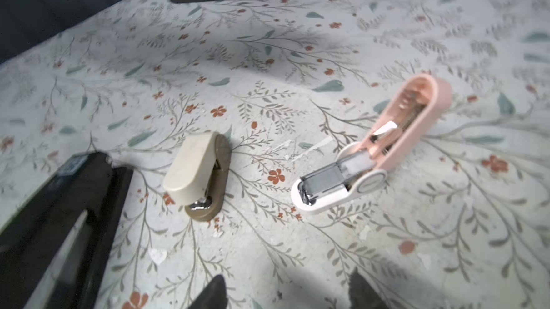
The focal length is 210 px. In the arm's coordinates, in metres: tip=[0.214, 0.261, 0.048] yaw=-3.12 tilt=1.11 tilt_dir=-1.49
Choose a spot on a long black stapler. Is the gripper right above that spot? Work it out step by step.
Long black stapler: pixel (65, 228)
Spot straight below the gripper: (294, 298)
Gap right in the picture ≈ -0.145 m
Gap up in the picture ≈ 0.036 m
Picture right, in the arm's axes = (cos(yaw), sin(yaw)) = (cos(-3.12), sin(-3.12)) = (-1.000, -0.022)
Picture up, in the arm's axes = (-sin(yaw), cos(yaw)) = (0.022, -1.000)
Move = gap right * picture right + gap up * picture up = -0.145 * (-1.000, -0.022) + 0.036 * (0.022, -1.000) = (0.146, -0.033) m
New position = tip + move = (0.214, 0.261) + (0.146, -0.033) = (0.360, 0.228) m
Length of the move = sqrt(0.146^2 + (-0.033)^2) = 0.150 m
Lined up (within 0.02 m)? 0.150 >= 0.02, so no
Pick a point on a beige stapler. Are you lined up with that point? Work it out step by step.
Beige stapler: pixel (198, 172)
Spot straight below the gripper: (294, 298)
Gap right in the picture ≈ -0.059 m
Gap up in the picture ≈ 0.064 m
Picture right, in the arm's axes = (cos(yaw), sin(yaw)) = (cos(-3.12), sin(-3.12)) = (-1.000, -0.022)
Picture up, in the arm's axes = (-sin(yaw), cos(yaw)) = (0.022, -1.000)
Move = gap right * picture right + gap up * picture up = -0.059 * (-1.000, -0.022) + 0.064 * (0.022, -1.000) = (0.060, -0.063) m
New position = tip + move = (0.214, 0.261) + (0.060, -0.063) = (0.274, 0.198) m
Length of the move = sqrt(0.060^2 + (-0.063)^2) = 0.087 m
Lined up (within 0.02 m)? 0.087 >= 0.02, so no
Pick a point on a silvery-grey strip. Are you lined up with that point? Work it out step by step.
Silvery-grey strip: pixel (324, 182)
Spot straight below the gripper: (294, 298)
Gap right in the picture ≈ 0.024 m
Gap up in the picture ≈ 0.062 m
Picture right, in the arm's axes = (cos(yaw), sin(yaw)) = (cos(-3.12), sin(-3.12)) = (-1.000, -0.022)
Picture up, in the arm's axes = (-sin(yaw), cos(yaw)) = (0.022, -1.000)
Move = gap right * picture right + gap up * picture up = 0.024 * (-1.000, -0.022) + 0.062 * (0.022, -1.000) = (-0.023, -0.063) m
New position = tip + move = (0.214, 0.261) + (-0.023, -0.063) = (0.191, 0.198) m
Length of the move = sqrt((-0.023)^2 + (-0.063)^2) = 0.067 m
Lined up (within 0.02 m)? 0.067 >= 0.02, so no
